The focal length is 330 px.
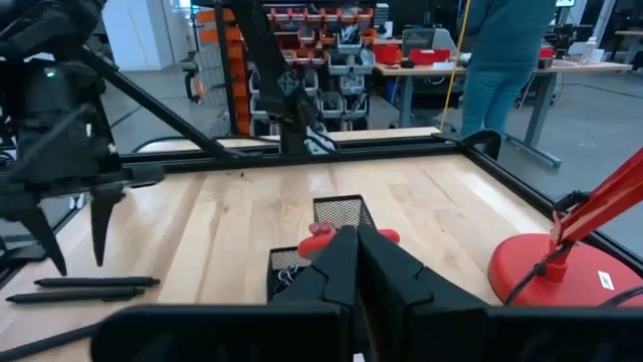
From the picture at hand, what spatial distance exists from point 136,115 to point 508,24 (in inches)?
138.48

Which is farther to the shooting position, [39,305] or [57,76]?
[39,305]

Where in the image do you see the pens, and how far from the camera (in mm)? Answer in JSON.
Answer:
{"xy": [86, 284], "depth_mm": 366}

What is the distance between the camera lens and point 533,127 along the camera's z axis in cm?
277.0

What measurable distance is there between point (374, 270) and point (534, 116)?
3268 millimetres

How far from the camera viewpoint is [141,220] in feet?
1.596

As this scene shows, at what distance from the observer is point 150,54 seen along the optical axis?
448.9 centimetres

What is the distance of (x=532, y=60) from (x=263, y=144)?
69.80 inches

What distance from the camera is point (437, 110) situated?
296.3 cm

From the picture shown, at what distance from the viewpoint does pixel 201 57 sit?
7.693 feet

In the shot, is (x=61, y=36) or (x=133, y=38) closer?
(x=61, y=36)

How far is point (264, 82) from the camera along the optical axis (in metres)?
0.565

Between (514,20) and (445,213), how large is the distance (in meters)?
1.662

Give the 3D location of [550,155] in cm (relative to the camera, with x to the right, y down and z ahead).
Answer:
(185.5, -22.8, 262.5)

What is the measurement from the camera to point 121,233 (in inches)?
17.98

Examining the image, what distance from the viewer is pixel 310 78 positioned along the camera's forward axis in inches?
85.27

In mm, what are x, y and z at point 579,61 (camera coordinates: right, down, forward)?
(1933, -916, 2420)

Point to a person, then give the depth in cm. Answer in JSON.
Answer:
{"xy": [507, 45], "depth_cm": 172.5}

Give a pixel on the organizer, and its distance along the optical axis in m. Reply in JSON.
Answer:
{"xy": [340, 213], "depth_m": 0.347}

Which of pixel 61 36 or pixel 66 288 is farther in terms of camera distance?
pixel 66 288
